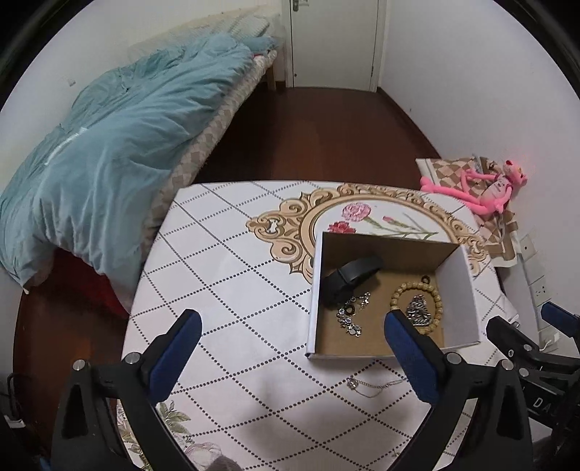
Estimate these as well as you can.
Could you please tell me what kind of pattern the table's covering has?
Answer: It has a diamond-shaped grid of thin lines on white, along with some ornate scrolls and flowers.
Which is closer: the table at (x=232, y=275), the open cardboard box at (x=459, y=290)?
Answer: the open cardboard box
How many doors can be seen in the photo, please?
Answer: There is one door visible.
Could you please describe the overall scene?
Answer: This looks like a bedroom with a dark reddish-brown floor, a bed with rumpled light blue bedding on the left and a pale door at the back. In front is a table with a patterned covering, holding an open box with a few small items inside. Black gripper parts are visible along the lower edges of the view.
